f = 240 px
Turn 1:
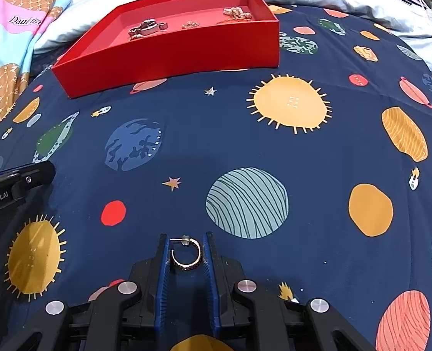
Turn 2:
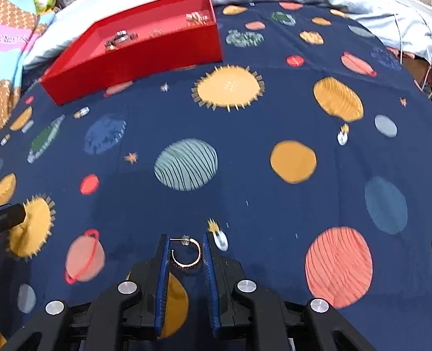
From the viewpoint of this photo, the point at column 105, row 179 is 0.19 m away.
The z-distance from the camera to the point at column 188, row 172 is 0.18 m.
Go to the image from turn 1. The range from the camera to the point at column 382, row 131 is 0.16 m.
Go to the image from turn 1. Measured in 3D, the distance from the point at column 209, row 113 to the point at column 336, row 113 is 0.10 m.
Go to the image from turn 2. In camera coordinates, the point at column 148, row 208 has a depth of 0.16 m.
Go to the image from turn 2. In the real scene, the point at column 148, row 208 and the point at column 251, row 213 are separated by 0.07 m, point to point.
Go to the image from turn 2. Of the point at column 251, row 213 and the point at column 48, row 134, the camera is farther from the point at column 48, row 134.
